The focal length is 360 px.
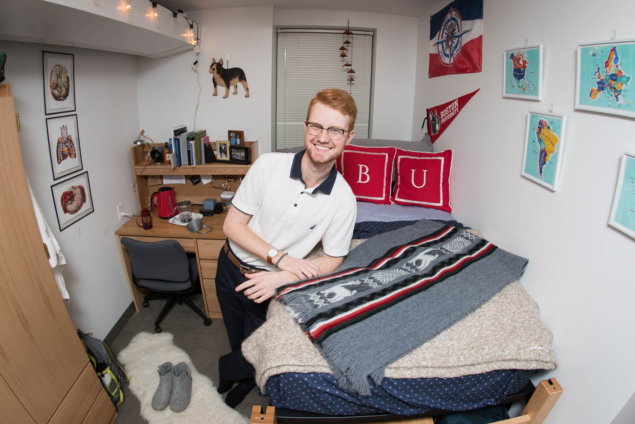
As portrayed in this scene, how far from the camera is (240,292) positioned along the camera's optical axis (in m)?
1.72

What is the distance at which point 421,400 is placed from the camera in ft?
3.84

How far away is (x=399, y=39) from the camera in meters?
2.92

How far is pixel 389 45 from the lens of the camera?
9.64 feet

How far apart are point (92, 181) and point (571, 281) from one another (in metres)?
2.61

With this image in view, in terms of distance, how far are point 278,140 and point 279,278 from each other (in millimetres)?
1977

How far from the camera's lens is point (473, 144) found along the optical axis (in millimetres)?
2057

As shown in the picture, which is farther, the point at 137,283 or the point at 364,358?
the point at 137,283

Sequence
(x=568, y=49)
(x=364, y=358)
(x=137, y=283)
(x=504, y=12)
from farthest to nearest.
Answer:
(x=137, y=283) > (x=504, y=12) > (x=568, y=49) > (x=364, y=358)

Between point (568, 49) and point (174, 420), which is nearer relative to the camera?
point (568, 49)

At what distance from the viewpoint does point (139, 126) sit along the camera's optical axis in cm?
295

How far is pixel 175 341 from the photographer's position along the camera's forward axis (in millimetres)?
2480

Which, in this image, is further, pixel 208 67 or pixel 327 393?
pixel 208 67

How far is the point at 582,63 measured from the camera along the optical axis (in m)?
1.25

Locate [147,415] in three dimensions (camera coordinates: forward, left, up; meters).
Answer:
(1.98, 0.93, -1.11)

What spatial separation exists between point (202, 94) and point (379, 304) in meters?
2.32

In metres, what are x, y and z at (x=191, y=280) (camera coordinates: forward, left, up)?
(2.51, 0.87, -0.47)

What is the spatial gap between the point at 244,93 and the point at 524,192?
2.16 metres

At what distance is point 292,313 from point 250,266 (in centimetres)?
47

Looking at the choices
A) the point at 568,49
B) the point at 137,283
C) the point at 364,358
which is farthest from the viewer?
the point at 137,283

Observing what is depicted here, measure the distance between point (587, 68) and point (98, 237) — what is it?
269 cm

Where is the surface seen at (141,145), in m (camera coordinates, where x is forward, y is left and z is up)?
(2.86, 1.39, 0.52)

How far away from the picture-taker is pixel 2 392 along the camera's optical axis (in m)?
1.29
